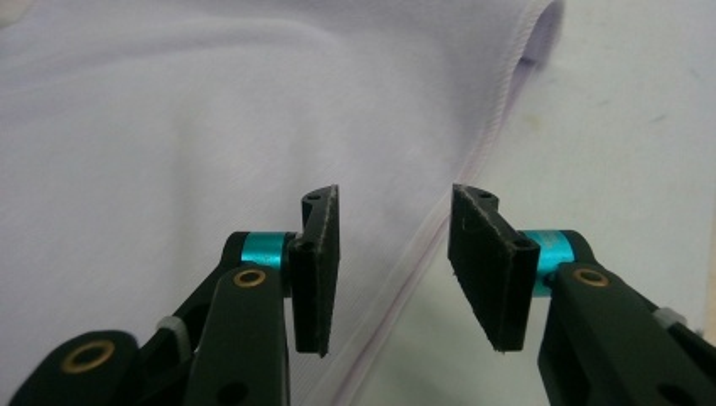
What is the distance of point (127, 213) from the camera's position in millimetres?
170

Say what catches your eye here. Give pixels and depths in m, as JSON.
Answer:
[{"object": "stitched hem", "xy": [471, 159], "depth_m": 0.164}, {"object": "towel", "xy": [210, 127], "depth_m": 0.198}]

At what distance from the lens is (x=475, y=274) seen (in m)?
0.085

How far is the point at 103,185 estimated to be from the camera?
0.183 m

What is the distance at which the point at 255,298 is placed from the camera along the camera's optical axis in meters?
0.063

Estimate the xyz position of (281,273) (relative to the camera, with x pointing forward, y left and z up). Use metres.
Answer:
(0.077, 0.016, -0.014)

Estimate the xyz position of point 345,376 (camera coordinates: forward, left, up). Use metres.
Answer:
(0.119, 0.004, -0.056)

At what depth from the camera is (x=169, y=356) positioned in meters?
0.062

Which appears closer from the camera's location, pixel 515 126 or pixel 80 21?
pixel 515 126

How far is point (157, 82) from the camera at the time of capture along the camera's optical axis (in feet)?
0.754

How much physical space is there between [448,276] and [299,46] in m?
0.175

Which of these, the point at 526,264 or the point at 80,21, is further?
the point at 80,21

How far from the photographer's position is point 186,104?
8.36 inches

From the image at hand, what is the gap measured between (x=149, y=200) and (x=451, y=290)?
0.467 ft

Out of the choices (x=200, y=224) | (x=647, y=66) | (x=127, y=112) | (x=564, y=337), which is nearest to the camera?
(x=564, y=337)

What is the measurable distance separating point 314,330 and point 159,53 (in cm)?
25.2

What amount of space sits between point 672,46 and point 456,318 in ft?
0.635

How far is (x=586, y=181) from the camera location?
15.1cm
